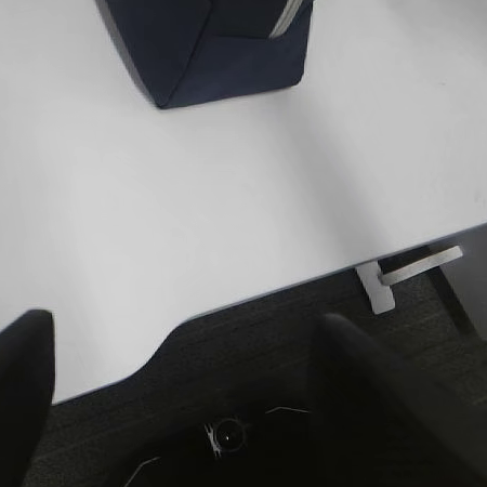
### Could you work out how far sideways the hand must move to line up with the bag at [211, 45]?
Something like 1.9 cm to the right.

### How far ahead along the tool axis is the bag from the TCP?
Around 29.1 cm to go.

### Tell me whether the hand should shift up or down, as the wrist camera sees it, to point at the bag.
In the picture, up.

